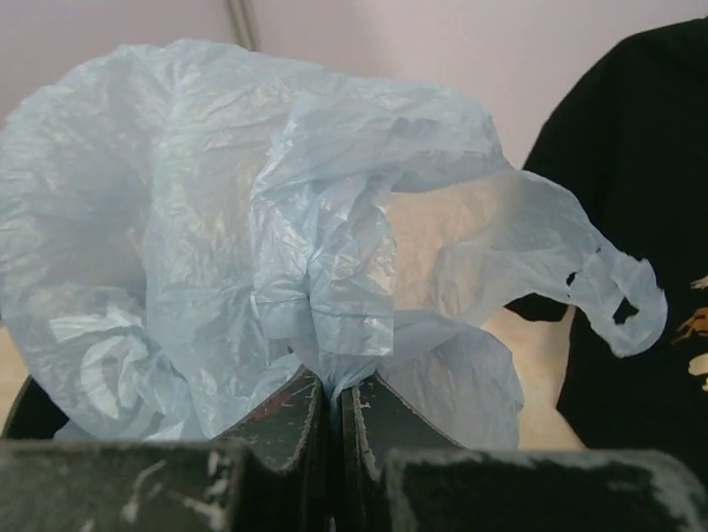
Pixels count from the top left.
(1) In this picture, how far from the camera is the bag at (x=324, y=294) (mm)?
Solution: 106mm.
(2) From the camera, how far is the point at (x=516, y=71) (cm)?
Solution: 63.9cm.
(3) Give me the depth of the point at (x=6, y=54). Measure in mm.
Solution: 624mm.
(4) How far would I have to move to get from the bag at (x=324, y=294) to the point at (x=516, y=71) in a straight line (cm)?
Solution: 62.4cm.
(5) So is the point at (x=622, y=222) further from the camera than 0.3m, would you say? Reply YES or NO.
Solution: YES.
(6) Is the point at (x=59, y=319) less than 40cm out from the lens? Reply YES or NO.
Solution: YES.
